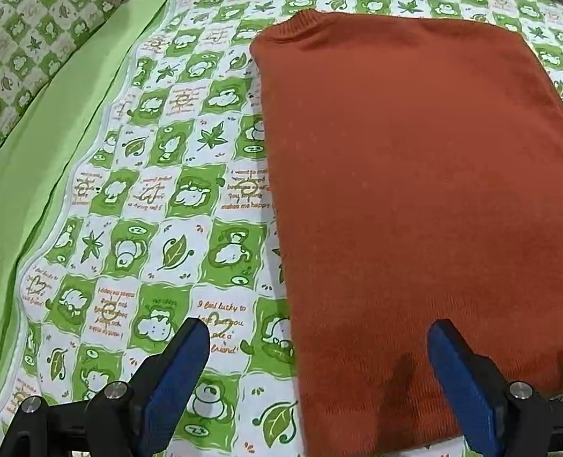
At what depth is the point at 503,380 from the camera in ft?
0.226

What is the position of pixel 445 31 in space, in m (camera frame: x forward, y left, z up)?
(0.222, -0.135, 0.171)

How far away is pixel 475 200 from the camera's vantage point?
155mm

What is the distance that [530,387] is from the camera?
0.063 meters

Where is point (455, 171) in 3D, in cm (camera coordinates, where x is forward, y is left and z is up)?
(16.5, -9.6, 3.3)

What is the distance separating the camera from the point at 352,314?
14.5cm

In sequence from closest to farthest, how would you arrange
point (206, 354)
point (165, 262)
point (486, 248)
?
1. point (206, 354)
2. point (486, 248)
3. point (165, 262)

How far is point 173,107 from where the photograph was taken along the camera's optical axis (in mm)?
280

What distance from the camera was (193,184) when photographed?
240 millimetres

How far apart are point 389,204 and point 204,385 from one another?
141 millimetres

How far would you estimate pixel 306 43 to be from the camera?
0.823 feet

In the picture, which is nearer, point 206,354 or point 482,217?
point 206,354

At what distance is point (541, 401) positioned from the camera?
0.186ft

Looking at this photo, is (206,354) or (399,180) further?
(399,180)

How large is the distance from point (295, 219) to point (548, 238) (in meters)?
0.141

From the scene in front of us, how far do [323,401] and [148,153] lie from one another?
0.235 meters

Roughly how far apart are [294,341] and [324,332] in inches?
0.62

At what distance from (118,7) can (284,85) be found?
0.455m

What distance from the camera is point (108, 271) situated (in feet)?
0.714

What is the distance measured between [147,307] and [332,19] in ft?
0.871

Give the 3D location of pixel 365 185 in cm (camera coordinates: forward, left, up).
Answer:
(16.9, -4.4, 2.3)

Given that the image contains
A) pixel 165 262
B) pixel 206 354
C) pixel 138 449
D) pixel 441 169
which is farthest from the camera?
pixel 165 262

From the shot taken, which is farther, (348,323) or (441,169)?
(441,169)
